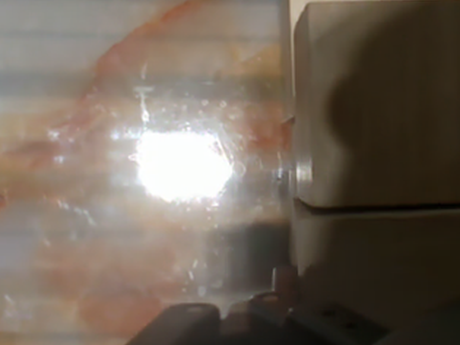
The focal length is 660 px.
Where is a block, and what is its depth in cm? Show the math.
Location: (399, 142)
Opposite edges: (398, 1), (402, 204)
Span in the image = sqrt((402 - 398)^2 + (204 - 1)^2) = 203 px
Real span: about 5.9 cm
Distance = focal length * real span / span in the image = 660 * 5.9 / 203 = 19.2 cm
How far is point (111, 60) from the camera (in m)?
0.303
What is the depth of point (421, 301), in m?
0.183
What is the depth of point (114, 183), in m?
0.301
